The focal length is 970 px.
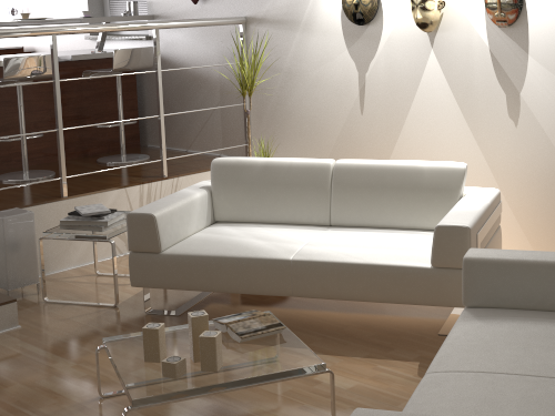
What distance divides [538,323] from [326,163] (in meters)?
1.96

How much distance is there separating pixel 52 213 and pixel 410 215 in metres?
2.28

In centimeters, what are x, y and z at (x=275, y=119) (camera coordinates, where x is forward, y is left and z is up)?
(690, 1, 63)

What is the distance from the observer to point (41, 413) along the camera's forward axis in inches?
162

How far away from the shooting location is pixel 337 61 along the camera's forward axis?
6.36 metres

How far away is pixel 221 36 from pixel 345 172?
2.34m

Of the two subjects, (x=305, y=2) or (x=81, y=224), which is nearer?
(x=81, y=224)

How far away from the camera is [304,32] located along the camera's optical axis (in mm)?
6535

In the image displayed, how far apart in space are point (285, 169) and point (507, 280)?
185 cm

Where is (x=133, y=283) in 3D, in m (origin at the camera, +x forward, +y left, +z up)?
(5.10, 0.72, -0.38)

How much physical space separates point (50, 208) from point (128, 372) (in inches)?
98.0

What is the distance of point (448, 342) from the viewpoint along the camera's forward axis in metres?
3.52

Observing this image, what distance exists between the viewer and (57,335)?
5035mm

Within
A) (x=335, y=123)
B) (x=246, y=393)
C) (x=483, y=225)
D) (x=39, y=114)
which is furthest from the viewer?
(x=39, y=114)

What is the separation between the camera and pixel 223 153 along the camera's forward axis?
7387mm

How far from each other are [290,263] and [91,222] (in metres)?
1.29

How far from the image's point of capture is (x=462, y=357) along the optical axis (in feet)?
11.0

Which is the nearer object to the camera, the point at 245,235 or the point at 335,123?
the point at 245,235

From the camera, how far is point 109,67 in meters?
7.72

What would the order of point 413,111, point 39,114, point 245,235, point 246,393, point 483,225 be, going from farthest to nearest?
point 39,114 → point 413,111 → point 245,235 → point 483,225 → point 246,393

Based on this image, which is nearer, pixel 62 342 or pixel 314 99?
pixel 62 342

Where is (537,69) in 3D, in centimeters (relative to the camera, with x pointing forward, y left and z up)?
(526, -144, 77)

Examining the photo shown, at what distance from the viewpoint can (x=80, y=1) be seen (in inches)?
332
